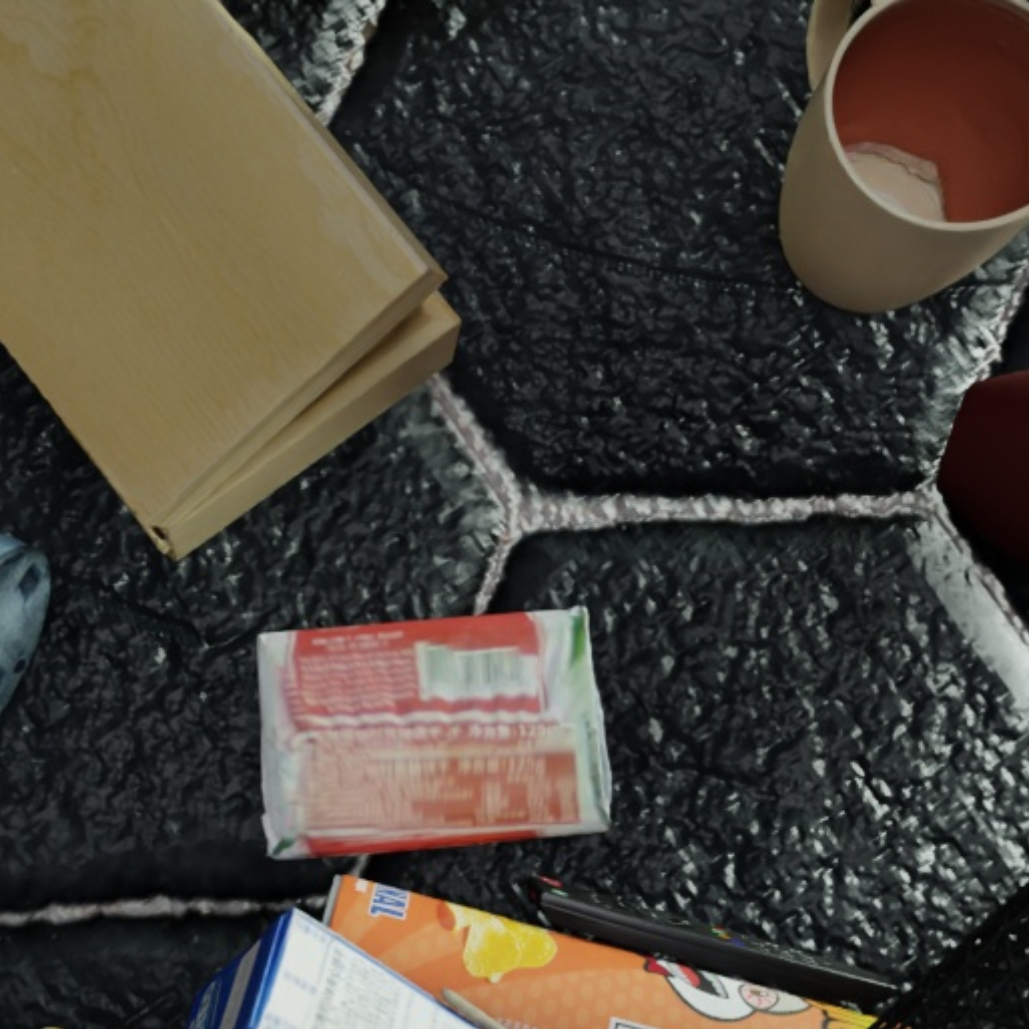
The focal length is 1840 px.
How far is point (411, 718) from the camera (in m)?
0.600
